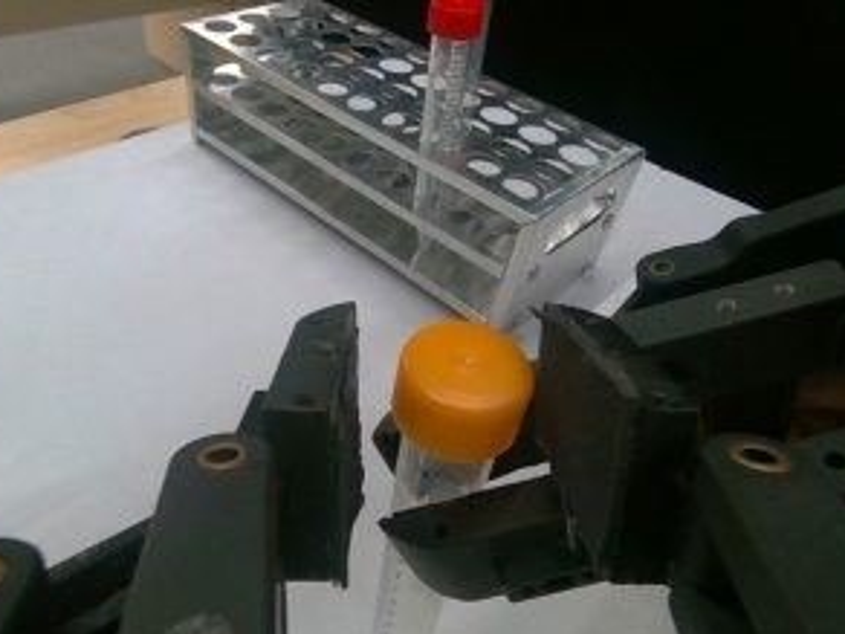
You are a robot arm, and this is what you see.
true width of the orange cap = 1.9 centimeters
